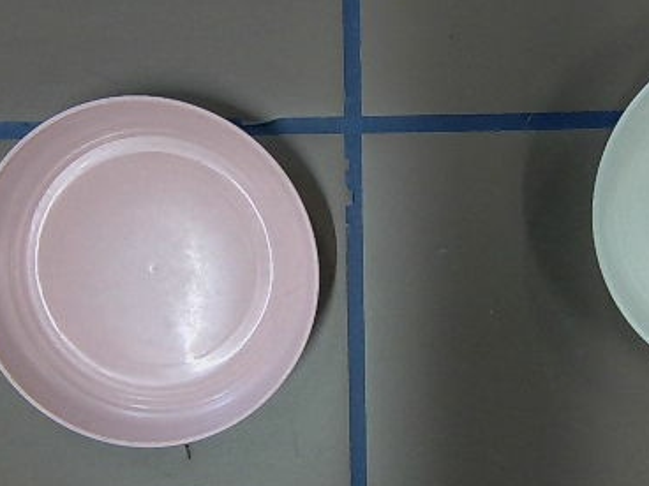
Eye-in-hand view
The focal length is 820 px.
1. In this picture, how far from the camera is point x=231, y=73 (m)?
0.477 m or so.
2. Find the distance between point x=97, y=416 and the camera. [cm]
Estimated at 50.0 cm.
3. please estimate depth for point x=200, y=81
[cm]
Roughly 48.0 cm from the viewpoint.
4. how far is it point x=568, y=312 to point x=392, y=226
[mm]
Somewhere around 116 mm.
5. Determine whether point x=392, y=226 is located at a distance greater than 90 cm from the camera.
no
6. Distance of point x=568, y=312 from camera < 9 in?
no
